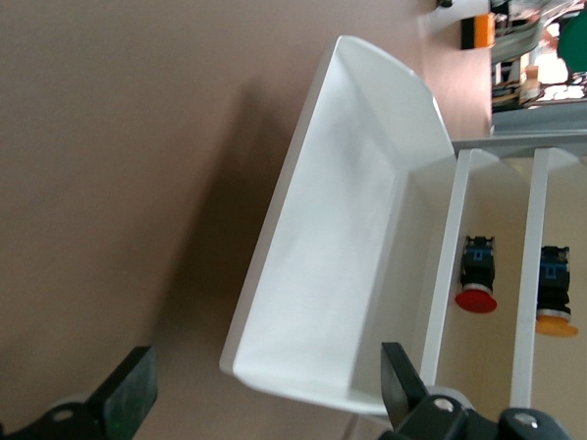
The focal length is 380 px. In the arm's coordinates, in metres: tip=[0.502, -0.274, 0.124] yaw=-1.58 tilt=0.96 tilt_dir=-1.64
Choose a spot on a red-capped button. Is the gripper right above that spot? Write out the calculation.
Red-capped button: pixel (478, 302)
Spot straight below the gripper: (106, 292)
Offset right in the picture ≈ 0.272 m
Offset up in the picture ≈ -0.061 m
Picture right, in the arm's axes = (cos(yaw), sin(yaw)) = (cos(-1.58), sin(-1.58)) = (-0.009, -1.000)
Picture up, in the arm's axes = (-sin(yaw), cos(yaw)) = (1.000, -0.009)
Move = offset right × picture right + offset up × picture up = 0.272 × (-0.009, -1.000) + (-0.061) × (1.000, -0.009) = (-0.063, -0.271) m
New position = tip + move = (0.502, -0.274) + (-0.063, -0.271) = (0.439, -0.545) m
Distance to move = √((-0.063)² + (-0.271)²) = 0.278 m
Lined up (within 0.02 m)? 0.278 ≥ 0.02, so no
